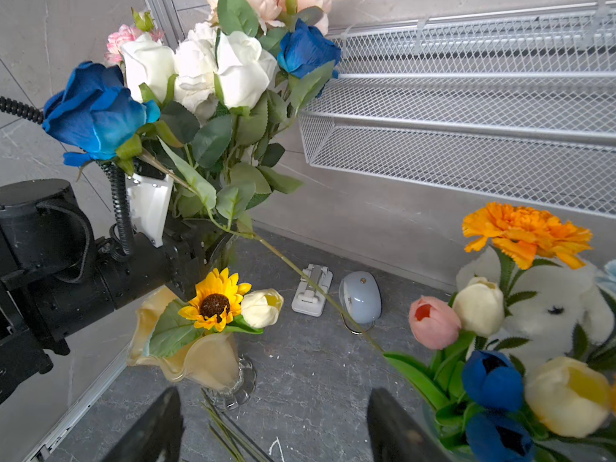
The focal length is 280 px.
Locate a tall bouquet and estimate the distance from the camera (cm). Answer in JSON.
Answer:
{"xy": [222, 129], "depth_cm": 21.2}

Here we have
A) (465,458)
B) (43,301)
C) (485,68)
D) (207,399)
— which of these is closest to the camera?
(43,301)

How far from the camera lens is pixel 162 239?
0.783 ft

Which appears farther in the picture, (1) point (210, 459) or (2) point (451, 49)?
(1) point (210, 459)

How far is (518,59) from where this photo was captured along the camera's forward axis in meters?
0.342

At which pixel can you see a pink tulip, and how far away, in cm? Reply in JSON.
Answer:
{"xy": [432, 322], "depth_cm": 22.1}

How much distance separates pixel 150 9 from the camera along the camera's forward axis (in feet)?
1.668

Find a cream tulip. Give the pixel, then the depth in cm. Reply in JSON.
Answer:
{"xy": [260, 308], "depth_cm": 26.3}

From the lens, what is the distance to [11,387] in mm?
173

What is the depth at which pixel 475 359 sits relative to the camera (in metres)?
0.202

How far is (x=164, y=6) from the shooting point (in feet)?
1.694

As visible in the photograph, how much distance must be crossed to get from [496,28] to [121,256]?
44.1 centimetres

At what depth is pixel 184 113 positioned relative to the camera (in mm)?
206

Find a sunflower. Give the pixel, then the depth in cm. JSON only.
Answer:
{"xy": [215, 300], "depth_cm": 31.0}

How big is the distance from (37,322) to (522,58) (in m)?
0.515

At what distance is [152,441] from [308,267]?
0.585 m

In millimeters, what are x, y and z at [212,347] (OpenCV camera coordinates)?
(-119, 134, 335)

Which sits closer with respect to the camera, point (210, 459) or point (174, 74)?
point (174, 74)

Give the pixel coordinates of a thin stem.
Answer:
(283, 257)

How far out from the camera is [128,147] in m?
0.174

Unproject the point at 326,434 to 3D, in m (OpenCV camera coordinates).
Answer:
(0.028, 0.299, 0.445)

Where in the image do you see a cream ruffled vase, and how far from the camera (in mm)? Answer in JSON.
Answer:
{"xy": [196, 361], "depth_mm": 321}

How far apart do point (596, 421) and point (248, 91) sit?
0.915 ft
